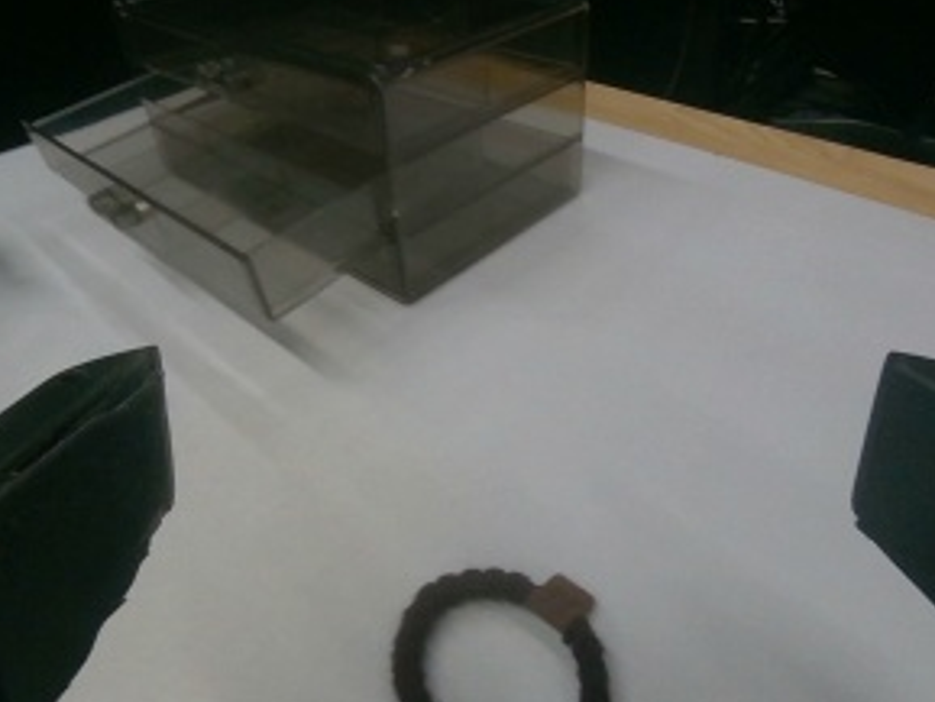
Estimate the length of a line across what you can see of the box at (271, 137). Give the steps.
Actual size ≈ 29.8 cm
Edges: (30, 129), (580, 149)
Apparent size = √((580 − 30)² + (149 − 129)²) = 550 px
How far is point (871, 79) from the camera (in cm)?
160.7
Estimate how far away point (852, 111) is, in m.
1.864
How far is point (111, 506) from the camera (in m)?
0.074
